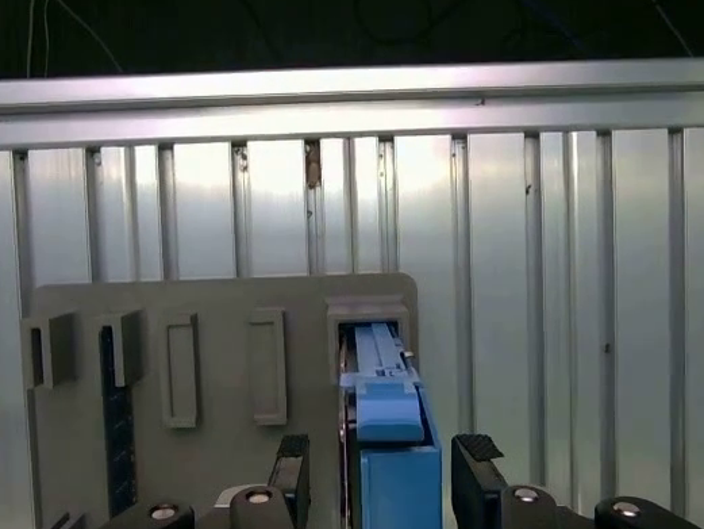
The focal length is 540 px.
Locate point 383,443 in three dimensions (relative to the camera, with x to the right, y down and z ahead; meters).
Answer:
(0.008, 0.045, 0.137)

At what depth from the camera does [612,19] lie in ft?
3.558

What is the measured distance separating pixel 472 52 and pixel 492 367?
94.4cm

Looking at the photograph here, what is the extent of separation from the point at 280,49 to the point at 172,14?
235 millimetres

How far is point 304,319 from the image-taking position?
0.937 feet

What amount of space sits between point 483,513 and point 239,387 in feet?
0.629

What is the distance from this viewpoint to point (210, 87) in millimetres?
285

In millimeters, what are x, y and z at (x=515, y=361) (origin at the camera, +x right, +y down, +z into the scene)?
(90, 54, 298)

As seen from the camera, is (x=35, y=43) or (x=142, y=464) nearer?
(x=142, y=464)

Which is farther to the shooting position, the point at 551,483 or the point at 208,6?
the point at 208,6

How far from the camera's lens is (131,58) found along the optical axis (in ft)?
3.572

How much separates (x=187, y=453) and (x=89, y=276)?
11.0 cm

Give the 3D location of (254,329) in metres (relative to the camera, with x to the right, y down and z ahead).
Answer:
(-0.050, 0.034, 0.279)

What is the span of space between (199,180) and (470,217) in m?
0.149

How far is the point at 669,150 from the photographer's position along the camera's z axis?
11.53 inches

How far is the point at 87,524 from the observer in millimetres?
292

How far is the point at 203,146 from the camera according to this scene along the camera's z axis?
288 millimetres

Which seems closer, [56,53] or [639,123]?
[639,123]

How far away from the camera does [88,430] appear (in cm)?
28.9

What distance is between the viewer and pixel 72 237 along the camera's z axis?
0.953 ft

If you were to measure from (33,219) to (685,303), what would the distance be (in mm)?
363
